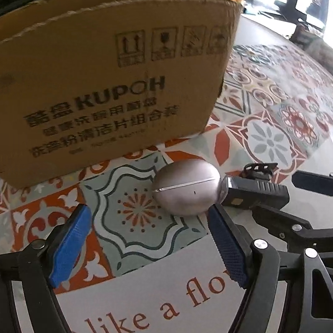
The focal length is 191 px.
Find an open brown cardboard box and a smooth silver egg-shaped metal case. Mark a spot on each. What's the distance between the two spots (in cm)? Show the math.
Open brown cardboard box: at (89, 91), depth ≈ 11.6 cm
Smooth silver egg-shaped metal case: at (187, 187), depth ≈ 15.6 cm
Difference in the image plane ≈ 9.9 cm
Depth difference = 15.6 - 11.6 = 4.0 cm
Total distance = √(difference in the image plane² + depth difference²) = √(9.9² + 4.0²) = 10.7 cm
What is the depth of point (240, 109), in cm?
24.5
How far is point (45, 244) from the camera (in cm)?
7.2
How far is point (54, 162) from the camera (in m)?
0.164
